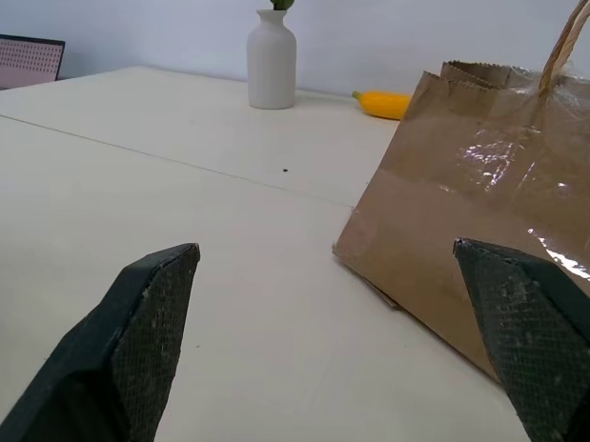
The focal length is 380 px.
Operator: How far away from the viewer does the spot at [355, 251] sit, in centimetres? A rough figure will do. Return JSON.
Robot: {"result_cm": 24}
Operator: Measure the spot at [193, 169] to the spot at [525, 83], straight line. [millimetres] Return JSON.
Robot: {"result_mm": 294}
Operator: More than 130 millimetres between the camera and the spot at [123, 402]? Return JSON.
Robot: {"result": false}
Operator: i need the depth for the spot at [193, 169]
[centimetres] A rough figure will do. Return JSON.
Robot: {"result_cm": 38}
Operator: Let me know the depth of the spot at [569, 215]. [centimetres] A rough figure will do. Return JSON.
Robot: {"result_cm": 16}
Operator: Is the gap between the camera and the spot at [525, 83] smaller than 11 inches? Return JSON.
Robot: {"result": true}
